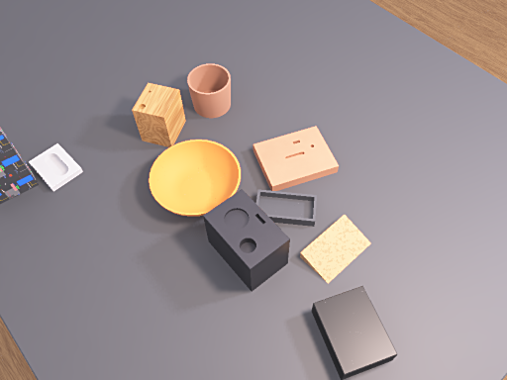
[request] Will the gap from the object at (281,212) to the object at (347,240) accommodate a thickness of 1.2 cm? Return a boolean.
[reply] true
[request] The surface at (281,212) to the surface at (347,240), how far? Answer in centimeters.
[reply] 10.5 cm
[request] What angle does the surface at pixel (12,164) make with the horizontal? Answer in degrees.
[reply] 90 deg
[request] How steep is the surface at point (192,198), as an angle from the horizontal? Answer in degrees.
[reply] 0 deg
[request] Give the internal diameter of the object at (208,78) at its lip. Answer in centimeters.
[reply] 6.5 cm
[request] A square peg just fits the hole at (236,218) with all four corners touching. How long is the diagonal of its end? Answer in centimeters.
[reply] 3.3 cm
